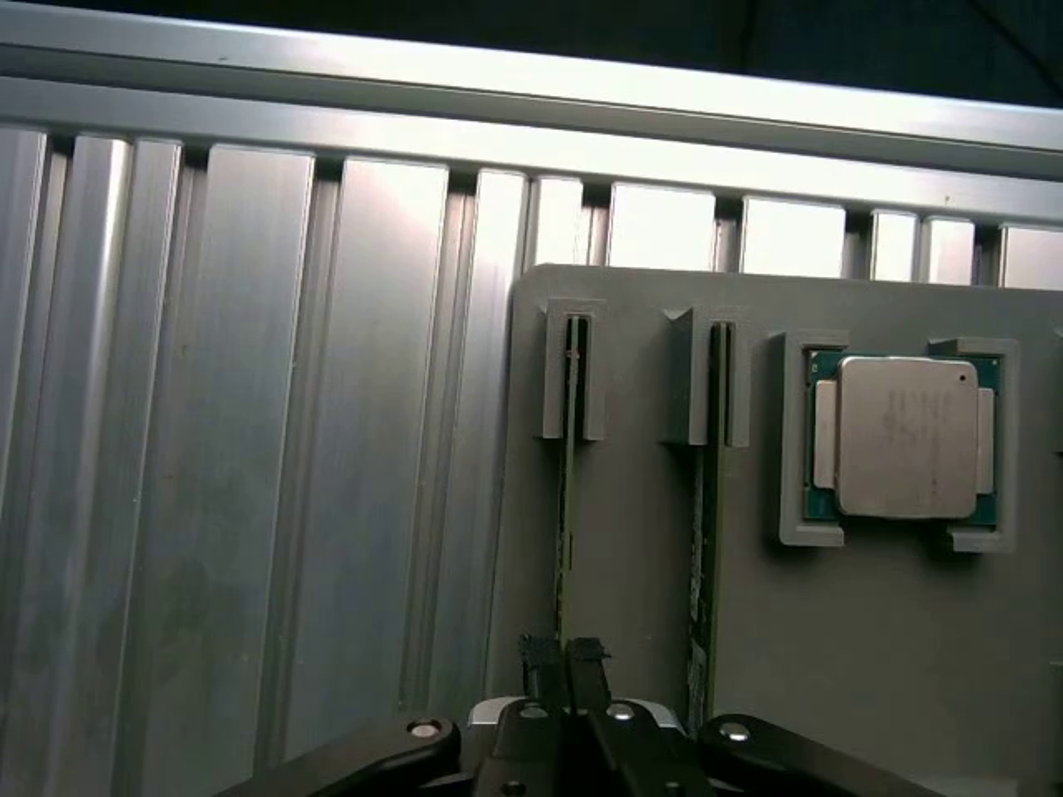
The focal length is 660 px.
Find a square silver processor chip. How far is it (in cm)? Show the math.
Position in the image: (906, 407)
Endpoints: (906, 518), (908, 359)
Span in the image = √((908 - 906)² + (518 - 359)²) = 159 px
Physical span ≈ 4.2 cm
Distance = focal length × physical span / span in the image = 660 × 4.2 / 159 = 17.4 cm
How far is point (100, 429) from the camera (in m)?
0.189
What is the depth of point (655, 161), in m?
0.195
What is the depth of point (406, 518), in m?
0.189
